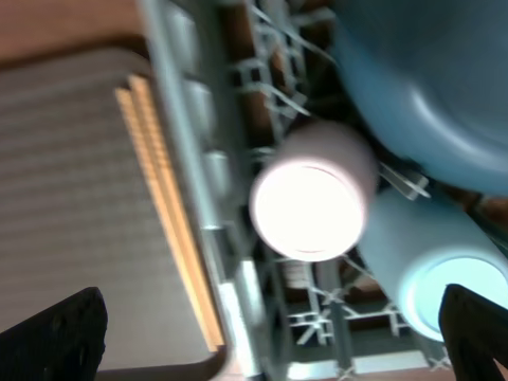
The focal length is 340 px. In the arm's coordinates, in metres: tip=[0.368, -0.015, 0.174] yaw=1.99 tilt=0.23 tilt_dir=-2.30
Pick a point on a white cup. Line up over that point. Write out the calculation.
White cup: pixel (313, 189)
Going straight down, the gripper lands at: (280, 226)
Error right in the picture ≈ 0.016 m
Error up in the picture ≈ 0.019 m
Picture right, in the arm's axes = (cos(yaw), sin(yaw)) = (cos(1.99), sin(1.99)) = (-0.407, 0.913)
Picture up, in the arm's axes = (-sin(yaw), cos(yaw)) = (-0.913, -0.407)
Move = error right · picture right + error up · picture up = 0.016 · (-0.407, 0.913) + 0.019 · (-0.913, -0.407) = (-0.024, 0.007) m
Goal = tip + move = (0.368, -0.015) + (-0.024, 0.007) = (0.344, -0.008) m
Length of the move = √((-0.024)² + 0.007²) = 0.025 m
Already lined up (within 0.02 m)? 0.025 ≥ 0.02, so no
